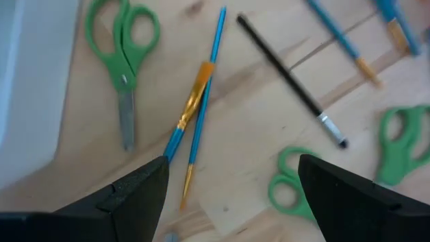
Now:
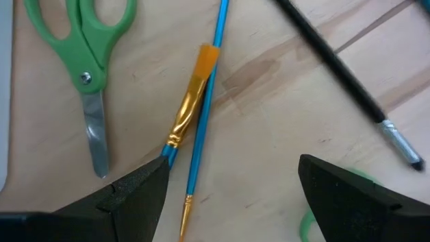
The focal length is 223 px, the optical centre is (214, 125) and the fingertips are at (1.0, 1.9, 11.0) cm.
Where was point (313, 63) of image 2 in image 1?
[276, 76]
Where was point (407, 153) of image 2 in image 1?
[336, 136]
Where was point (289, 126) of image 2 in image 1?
[261, 117]
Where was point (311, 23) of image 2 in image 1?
[275, 50]
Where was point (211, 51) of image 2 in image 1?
[208, 65]
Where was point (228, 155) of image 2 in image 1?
[219, 137]
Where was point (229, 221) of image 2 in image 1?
[219, 186]
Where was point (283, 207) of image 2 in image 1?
[258, 175]
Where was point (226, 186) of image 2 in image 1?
[217, 159]
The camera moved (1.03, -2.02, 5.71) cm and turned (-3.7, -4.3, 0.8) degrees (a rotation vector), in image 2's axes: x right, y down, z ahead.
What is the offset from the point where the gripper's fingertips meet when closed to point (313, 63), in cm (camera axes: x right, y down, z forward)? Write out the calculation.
Same point in image 1: (276, 76)
Lens distortion: small
With the camera's turn undone = (276, 76) rotated by (3.7, 4.3, -0.8) degrees = (295, 58)
Disparity in x = 295 - 313 = -18 px
Pixels from centre = 295 - 214 = 81 px
Depth = (focal length * move right - pixels from centre * move ahead) / disparity = (223 * 1.03 - 81 * 5.71) / (-18) = (229.69 - 462.51) / (-18) = -232.82 / (-18) = 12.9 cm
Right of the camera = (x - centre x) * depth / focal length = (313 - 214) * 12.9 / 223 = 5.7 cm
Down from the camera = (y - centre y) * depth / focal length = (63 - 125) * 12.9 / 223 = -3.6 cm
From the fingertips = (right, down, depth) - fingertips = (5.7, -3.6, 12.9) - (1.0, 1.9, 11.0) = (4.7, -5.5, 1.9) cm
Between the fingers? no
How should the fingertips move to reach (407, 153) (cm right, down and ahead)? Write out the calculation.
Same point in image 1: (336, 136)
Lens distortion: small
With the camera's turn undone = (336, 136) rotated by (3.7, 4.3, -0.8) degrees = (359, 120)
Disparity in x = 359 - 407 = -48 px
Pixels from centre = 359 - 214 = 145 px
Depth = (focal length * move right - pixels from centre * move ahead) / disparity = (223 * 1.03 - 145 * 5.71) / (-48) = (229.69 - 827.95) / (-48) = -598.26 / (-48) = 12.5 cm
Right of the camera: about 11.0 cm
Down from the camera: about 1.6 cm
From the fingertips = (right, down, depth) - fingertips = (11.0, 1.6, 12.5) - (1.0, 1.9, 11.0) = (10.0, -0.3, 1.5) cm
Between the fingers? no
